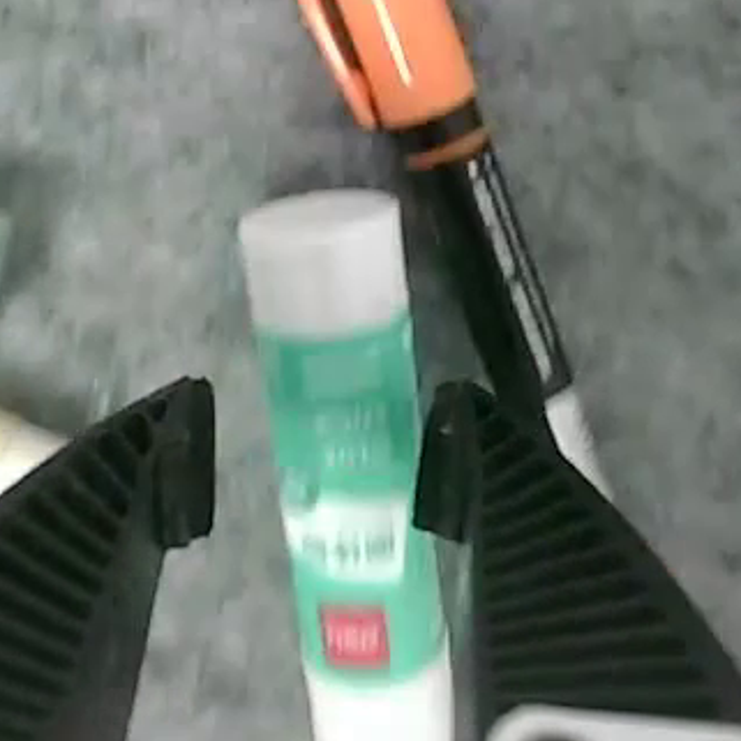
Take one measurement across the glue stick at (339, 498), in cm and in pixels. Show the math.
Physical size ≈ 1.7 cm
Opposite edges: (280, 505), (413, 490)
Apparent size = √((413 − 280)² + (505 − 490)²) = 134 px
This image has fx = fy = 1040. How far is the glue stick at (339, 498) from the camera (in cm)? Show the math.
Depth = focal length × physical size ÷ apparent size = 1040 × 1.7 ÷ 134 = 13.2 cm
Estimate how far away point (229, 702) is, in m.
0.15
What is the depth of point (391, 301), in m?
0.12
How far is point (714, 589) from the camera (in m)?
0.15
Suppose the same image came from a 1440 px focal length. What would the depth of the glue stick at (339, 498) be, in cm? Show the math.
Depth = focal length × physical size ÷ apparent size = 1440 × 1.7 ÷ 134 = 18.3 cm
